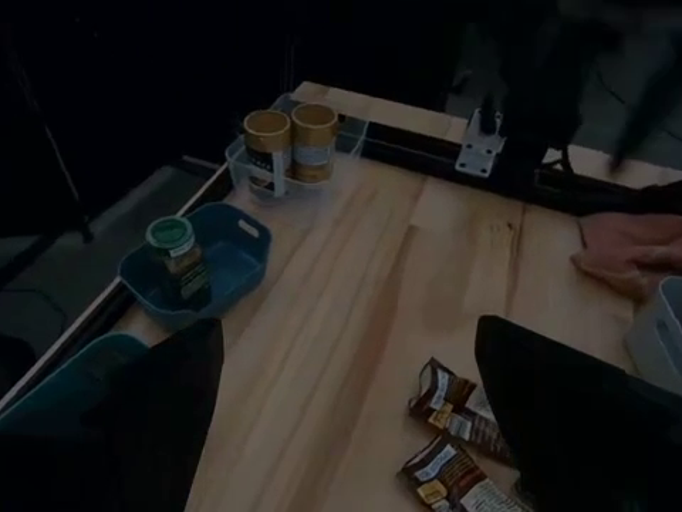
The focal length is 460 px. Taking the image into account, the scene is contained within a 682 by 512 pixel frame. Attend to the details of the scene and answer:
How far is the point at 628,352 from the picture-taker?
51.7 cm

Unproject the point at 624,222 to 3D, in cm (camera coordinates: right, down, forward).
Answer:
(37.2, -4.4, 62.8)

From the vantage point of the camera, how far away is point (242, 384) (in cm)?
44.7

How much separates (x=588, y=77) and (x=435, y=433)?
1.437ft

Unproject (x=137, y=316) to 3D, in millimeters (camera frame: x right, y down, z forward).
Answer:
(-225, 66, 491)

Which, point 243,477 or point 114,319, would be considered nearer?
point 243,477

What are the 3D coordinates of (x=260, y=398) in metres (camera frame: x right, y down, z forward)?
(-0.078, 0.138, 0.440)

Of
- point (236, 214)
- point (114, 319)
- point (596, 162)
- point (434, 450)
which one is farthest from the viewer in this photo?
point (596, 162)

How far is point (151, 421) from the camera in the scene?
0.067 meters

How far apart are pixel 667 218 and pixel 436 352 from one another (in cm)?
37.8

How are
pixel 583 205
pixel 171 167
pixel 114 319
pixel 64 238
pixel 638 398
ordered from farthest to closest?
pixel 171 167 > pixel 64 238 > pixel 583 205 > pixel 114 319 > pixel 638 398

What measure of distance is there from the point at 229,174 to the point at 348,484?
0.437 metres

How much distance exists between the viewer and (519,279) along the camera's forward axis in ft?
1.890

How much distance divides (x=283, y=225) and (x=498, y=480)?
1.234ft

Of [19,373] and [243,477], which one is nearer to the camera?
[243,477]

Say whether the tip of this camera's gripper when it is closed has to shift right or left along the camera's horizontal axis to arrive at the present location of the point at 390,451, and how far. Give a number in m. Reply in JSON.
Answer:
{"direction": "right", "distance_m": 0.041}

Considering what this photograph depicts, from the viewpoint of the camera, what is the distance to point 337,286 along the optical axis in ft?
1.784

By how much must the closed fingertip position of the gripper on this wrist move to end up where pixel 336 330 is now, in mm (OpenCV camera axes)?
(-9, 61, 391)

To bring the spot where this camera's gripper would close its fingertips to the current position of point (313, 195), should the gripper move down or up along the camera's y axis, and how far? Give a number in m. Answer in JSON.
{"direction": "up", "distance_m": 0.106}

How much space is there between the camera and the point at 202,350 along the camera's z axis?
0.285ft

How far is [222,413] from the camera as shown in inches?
16.78

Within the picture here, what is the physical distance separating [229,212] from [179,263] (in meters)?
0.121

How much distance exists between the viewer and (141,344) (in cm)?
40.2

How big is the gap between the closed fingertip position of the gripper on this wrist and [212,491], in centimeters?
34.2

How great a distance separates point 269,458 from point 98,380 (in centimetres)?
16.7

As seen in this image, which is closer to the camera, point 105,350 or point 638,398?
point 638,398

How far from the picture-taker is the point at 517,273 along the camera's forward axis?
582mm
